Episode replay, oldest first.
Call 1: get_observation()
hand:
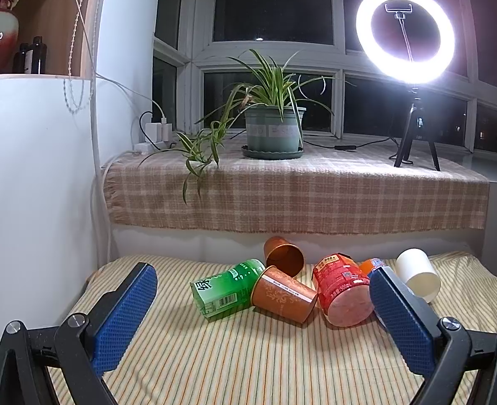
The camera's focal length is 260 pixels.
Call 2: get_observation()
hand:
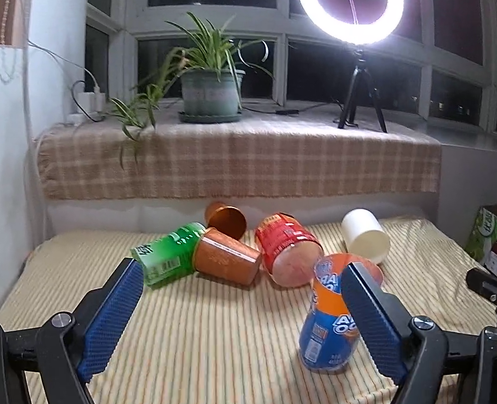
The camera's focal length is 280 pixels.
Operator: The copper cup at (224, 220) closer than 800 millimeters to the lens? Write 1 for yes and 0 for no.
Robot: 1
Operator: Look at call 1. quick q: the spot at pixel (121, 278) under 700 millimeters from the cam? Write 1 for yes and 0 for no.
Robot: 1
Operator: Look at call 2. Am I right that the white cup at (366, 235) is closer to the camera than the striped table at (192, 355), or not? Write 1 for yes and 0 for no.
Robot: 0
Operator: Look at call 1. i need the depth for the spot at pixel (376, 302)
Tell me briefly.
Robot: That's 94 millimeters.
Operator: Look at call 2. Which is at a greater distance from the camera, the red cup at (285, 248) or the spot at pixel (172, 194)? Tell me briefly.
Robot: the spot at pixel (172, 194)
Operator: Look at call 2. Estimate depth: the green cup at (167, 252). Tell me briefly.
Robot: Estimated at 376 millimeters.
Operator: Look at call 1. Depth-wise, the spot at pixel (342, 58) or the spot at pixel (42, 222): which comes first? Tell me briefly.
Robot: That's the spot at pixel (42, 222).
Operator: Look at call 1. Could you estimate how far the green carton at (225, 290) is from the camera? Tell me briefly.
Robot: I'd estimate 355 millimeters.
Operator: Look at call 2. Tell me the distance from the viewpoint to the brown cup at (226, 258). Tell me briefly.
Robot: It's roughly 376 millimeters from the lens.
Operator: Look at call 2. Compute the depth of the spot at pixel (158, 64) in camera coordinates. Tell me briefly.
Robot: I'd estimate 1082 millimeters.
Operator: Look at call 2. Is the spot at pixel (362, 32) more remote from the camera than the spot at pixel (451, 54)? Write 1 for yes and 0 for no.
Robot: 0
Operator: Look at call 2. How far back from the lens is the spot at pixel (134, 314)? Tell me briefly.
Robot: About 320 millimeters from the camera.
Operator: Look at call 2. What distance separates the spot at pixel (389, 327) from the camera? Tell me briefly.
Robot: It's about 72 millimeters away.
